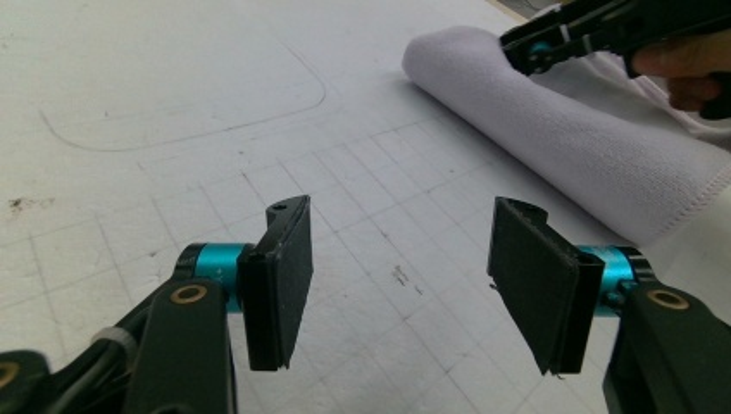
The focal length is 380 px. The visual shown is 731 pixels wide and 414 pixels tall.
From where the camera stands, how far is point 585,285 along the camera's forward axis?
0.069 m

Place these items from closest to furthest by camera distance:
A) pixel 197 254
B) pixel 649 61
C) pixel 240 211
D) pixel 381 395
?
1. pixel 197 254
2. pixel 381 395
3. pixel 240 211
4. pixel 649 61

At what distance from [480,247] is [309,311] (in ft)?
0.297

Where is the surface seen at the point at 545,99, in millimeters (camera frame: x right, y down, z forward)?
(103, -62, 214)

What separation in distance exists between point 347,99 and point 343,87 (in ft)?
0.045

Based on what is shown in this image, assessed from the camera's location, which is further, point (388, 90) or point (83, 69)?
point (388, 90)

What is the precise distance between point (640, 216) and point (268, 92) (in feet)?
0.697

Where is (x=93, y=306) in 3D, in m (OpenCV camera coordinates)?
(-0.088, 0.032, 0.120)

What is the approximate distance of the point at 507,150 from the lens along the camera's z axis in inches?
9.50

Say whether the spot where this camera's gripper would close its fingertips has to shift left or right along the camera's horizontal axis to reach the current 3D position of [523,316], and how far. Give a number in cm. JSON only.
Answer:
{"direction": "right", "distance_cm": 2.7}

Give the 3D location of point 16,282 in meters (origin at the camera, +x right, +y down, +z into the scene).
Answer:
(-0.111, 0.024, 0.119)

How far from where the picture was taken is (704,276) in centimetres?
21.4

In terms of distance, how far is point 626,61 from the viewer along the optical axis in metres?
0.234

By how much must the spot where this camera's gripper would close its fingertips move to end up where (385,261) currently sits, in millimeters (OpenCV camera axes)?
(-1, 16, 48)

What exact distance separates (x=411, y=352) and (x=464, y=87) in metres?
0.168

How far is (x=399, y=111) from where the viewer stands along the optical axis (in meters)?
0.244

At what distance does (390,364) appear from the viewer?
133 millimetres

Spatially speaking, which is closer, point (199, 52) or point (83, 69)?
point (83, 69)

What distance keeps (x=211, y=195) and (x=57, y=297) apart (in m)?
0.063

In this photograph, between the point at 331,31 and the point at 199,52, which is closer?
the point at 199,52

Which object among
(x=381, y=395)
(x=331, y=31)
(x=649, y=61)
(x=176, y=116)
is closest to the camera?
(x=381, y=395)

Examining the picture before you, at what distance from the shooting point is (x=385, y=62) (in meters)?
0.285

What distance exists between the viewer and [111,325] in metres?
0.117

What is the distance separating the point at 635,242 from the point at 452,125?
12.5 centimetres

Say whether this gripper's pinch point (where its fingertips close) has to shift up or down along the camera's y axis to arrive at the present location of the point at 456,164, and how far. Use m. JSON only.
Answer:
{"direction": "up", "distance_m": 0.033}

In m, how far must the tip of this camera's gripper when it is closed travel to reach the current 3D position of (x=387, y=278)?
0.048

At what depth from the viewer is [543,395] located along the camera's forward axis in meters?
0.140
